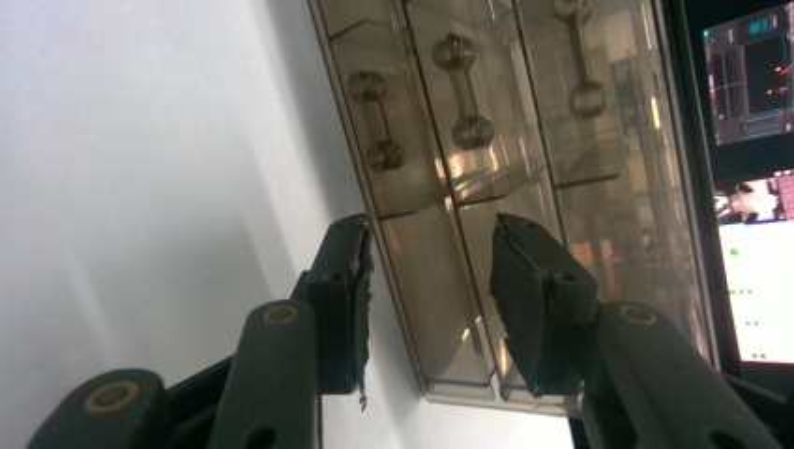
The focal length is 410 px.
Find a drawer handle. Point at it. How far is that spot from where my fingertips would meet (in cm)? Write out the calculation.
Where the fingertips would meet: pixel (428, 247), depth ≈ 11.2 cm
Drawer handle: pixel (463, 90), depth ≈ 13.0 cm
Ahead = object depth - fingertip depth = 13.0 - 11.2 = 1.8 cm
Right of the fingertips ≈ 1.3 cm
Down from the fingertips ≈ -4.9 cm
Straight-line distance = sqrt(ahead^2 + right^2 + down^2) = sqrt(1.8^2 + 1.3^2 + (-4.9)^2) = 5.4 cm
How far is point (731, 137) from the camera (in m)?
1.725
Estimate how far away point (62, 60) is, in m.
0.089
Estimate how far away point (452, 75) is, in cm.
13.0
